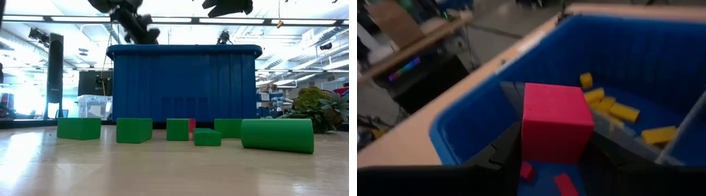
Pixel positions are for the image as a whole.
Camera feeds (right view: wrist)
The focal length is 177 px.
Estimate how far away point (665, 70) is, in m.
0.345
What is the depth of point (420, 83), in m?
1.393
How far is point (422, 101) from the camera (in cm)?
143.3
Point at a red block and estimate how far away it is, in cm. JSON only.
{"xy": [556, 122], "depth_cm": 7.7}
